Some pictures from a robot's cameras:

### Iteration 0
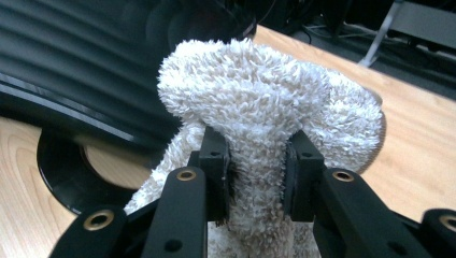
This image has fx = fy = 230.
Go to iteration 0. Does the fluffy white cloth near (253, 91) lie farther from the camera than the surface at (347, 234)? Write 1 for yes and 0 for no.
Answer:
1
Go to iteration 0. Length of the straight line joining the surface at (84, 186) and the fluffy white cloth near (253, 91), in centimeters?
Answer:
About 22.8 centimeters.

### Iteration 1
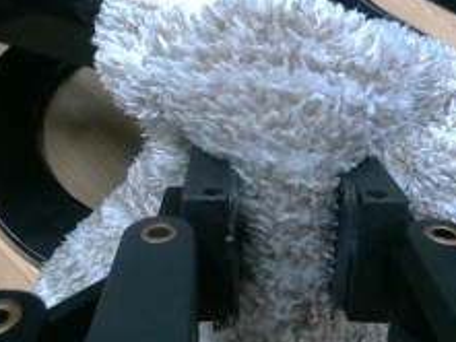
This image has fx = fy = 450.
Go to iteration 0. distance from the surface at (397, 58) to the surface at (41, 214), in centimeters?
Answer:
About 200.2 centimeters.
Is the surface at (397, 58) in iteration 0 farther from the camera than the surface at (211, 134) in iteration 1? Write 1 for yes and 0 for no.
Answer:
1
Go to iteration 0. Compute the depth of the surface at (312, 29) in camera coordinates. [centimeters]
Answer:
About 182.1 centimeters.
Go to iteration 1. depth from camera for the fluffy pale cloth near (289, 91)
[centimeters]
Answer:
About 8.9 centimeters.
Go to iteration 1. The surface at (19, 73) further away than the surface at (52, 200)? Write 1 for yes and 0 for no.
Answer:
1
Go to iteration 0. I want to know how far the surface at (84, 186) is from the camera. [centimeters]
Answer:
About 23.8 centimeters.
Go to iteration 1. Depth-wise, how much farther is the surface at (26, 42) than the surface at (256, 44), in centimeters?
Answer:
About 9.6 centimeters.
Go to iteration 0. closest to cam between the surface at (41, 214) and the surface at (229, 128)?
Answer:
The surface at (229, 128).
